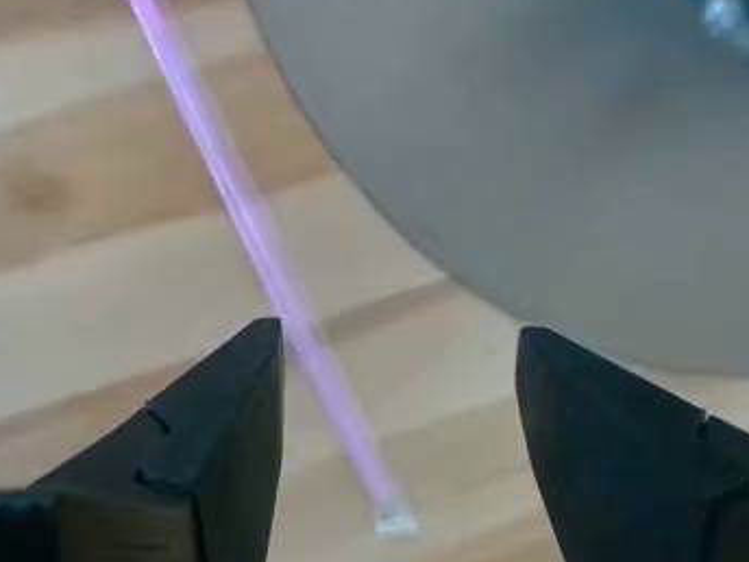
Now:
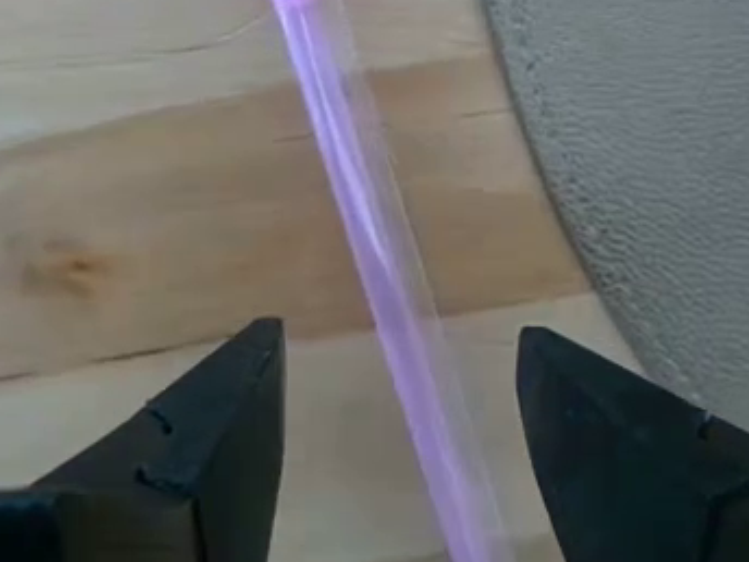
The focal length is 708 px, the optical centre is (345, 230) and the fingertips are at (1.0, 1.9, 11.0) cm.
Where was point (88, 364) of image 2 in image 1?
[66, 249]
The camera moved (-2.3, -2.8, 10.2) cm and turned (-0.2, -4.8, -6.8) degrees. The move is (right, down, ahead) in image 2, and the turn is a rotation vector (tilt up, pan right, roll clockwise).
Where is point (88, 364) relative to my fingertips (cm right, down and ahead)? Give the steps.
In image 1: (66, 249)
Lens distortion: small
With the camera's turn undone = (66, 249) rotated by (0.2, 4.8, 6.8) degrees = (132, 217)
Shift in y = 217 − 364 = -147 px
Pixels from centre = 217 − 230 = -13 px
Depth = (focal length × move down − pixels from centre × move ahead) ÷ shift = (708 × (-2.8) − (-13) × 10.2) ÷ (-147) = (-1982.4 − (-132.6)) ÷ (-147) = -1849.8 ÷ (-147) = 12.6 cm
Right of the camera = (x − centre x) × depth ÷ focal length = (88 − 345) × 12.6 ÷ 708 = -4.6 cm
Down from the camera = (y − centre y) × depth ÷ focal length = (364 − 230) × 12.6 ÷ 708 = 2.4 cm
From the fingertips = (right, down, depth) − fingertips = (-4.6, 2.4, 12.6) − (1.0, 1.9, 11.0) = (-5.6, 0.5, 1.6) cm
Between the fingers? no
